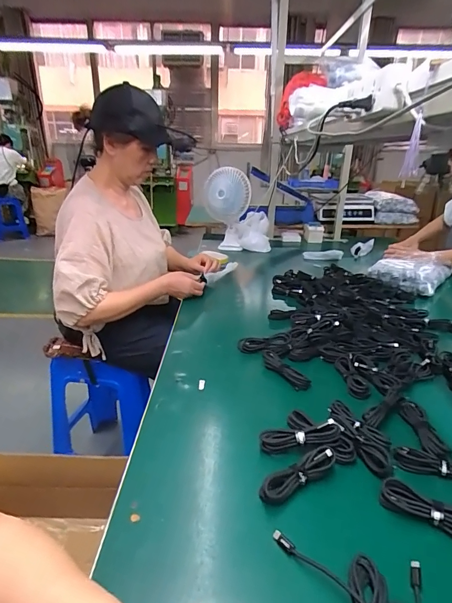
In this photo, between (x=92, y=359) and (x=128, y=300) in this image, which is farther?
(x=92, y=359)

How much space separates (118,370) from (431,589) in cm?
92.4

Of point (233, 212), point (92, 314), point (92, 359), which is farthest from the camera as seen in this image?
point (233, 212)

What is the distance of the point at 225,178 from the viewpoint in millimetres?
1459

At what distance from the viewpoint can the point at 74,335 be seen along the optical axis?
1166mm

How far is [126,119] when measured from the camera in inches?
38.75

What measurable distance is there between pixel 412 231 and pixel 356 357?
135.0cm

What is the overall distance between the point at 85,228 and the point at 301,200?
1.382 metres

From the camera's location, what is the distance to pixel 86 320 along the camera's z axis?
2.979ft

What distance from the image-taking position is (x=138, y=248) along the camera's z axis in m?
1.011

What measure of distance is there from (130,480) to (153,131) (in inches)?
33.57

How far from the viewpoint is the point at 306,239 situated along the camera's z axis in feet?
5.983

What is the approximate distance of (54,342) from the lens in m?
1.198

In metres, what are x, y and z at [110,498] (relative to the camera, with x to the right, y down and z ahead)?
(-0.312, 0.531, 0.981)

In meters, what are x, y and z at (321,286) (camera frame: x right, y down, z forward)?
(0.279, -0.045, 1.067)

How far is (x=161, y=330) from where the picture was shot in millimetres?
1086

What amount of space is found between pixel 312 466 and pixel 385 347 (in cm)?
40.3

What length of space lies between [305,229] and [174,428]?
1.466m

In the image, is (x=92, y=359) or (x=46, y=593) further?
(x=92, y=359)

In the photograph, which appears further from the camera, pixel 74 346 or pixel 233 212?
pixel 233 212

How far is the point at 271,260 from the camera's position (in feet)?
5.073

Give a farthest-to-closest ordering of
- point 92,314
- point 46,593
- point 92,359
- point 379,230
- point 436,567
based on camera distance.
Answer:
point 379,230 > point 92,359 > point 92,314 > point 436,567 > point 46,593

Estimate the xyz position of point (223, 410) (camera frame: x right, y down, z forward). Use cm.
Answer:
(-0.4, 18.6, 62.0)
